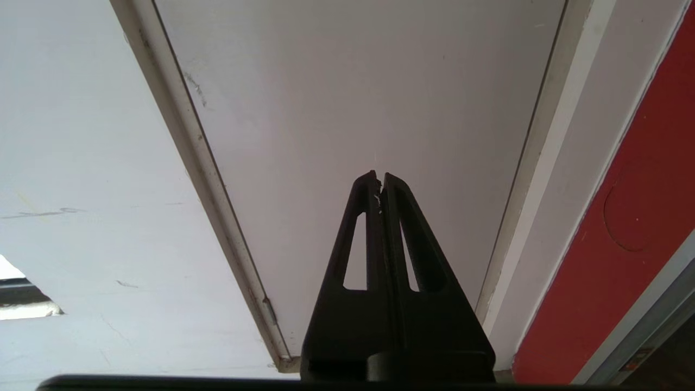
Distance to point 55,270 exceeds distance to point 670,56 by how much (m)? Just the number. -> 0.262
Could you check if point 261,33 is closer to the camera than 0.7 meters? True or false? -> true
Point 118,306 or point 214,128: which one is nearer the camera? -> point 214,128
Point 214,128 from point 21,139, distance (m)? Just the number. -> 0.272
